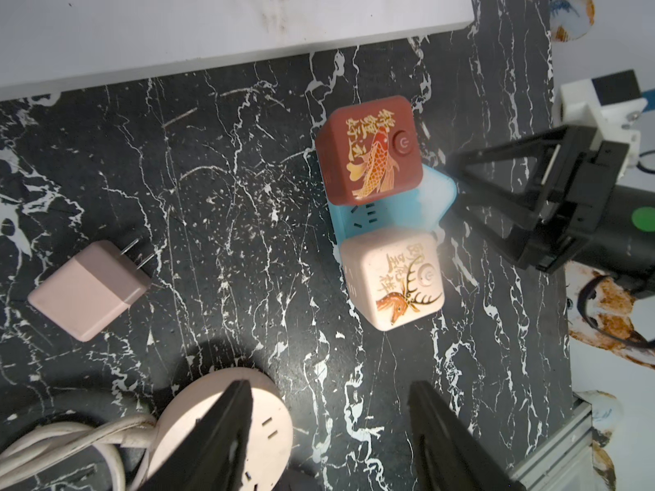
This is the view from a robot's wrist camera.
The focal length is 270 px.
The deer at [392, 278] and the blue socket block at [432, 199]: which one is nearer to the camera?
The deer
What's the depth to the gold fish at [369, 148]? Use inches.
Roughly 6.4 in
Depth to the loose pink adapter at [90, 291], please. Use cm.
Roughly 16.6 cm
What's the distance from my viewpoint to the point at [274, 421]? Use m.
Roughly 0.210 m
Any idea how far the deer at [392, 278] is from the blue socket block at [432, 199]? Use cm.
Roughly 9.6 cm
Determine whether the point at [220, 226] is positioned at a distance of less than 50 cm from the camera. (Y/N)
Y
